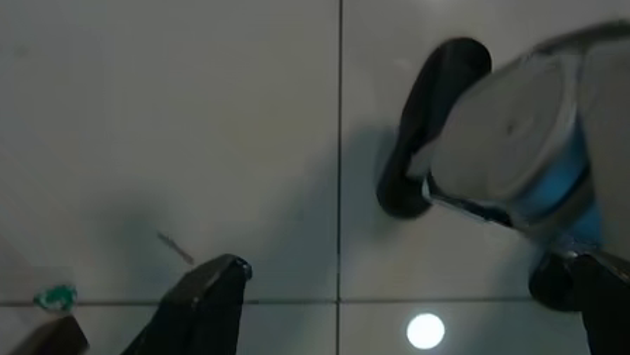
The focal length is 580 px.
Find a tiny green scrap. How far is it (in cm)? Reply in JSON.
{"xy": [54, 295], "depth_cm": 57.3}
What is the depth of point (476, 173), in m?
0.250
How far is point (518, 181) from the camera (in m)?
0.212
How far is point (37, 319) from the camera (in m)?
0.575
